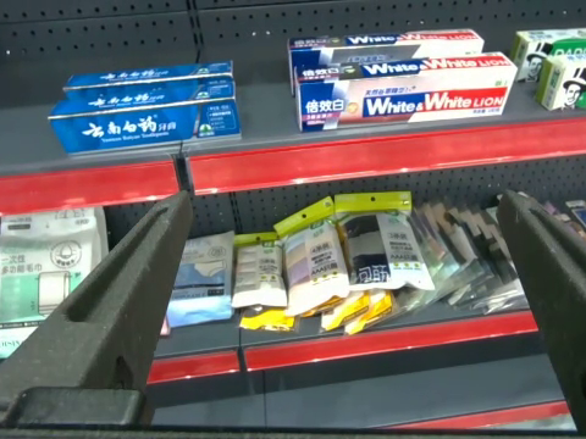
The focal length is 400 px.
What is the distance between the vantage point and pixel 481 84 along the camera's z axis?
0.402m

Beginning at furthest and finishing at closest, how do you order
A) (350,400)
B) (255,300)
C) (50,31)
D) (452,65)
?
(350,400), (255,300), (50,31), (452,65)

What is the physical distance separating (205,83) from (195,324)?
1.521 feet

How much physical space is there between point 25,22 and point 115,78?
250mm

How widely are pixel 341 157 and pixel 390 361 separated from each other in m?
0.728

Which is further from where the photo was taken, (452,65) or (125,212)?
(125,212)

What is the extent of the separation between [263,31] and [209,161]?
305mm

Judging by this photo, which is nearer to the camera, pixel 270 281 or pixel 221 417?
pixel 270 281

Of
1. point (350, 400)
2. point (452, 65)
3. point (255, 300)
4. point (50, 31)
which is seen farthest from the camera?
point (350, 400)

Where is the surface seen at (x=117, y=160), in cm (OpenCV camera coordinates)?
(-17.6, -6.0, 41.6)

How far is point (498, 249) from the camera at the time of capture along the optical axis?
0.752 metres

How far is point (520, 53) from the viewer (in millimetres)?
471

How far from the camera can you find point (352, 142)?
0.411 m

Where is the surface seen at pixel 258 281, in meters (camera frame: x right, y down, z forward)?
(-0.064, 0.113, 0.745)

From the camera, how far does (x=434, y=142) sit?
0.414 meters

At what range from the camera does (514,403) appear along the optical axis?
0.918 m

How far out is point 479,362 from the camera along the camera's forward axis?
0.977 meters

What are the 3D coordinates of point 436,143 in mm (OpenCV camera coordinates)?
(149, -79, 414)

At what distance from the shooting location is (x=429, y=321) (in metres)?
0.676

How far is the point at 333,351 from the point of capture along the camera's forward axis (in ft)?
2.313

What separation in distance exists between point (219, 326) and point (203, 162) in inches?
16.09

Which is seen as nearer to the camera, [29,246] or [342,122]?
[342,122]

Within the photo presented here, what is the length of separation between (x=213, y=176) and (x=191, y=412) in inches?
29.90
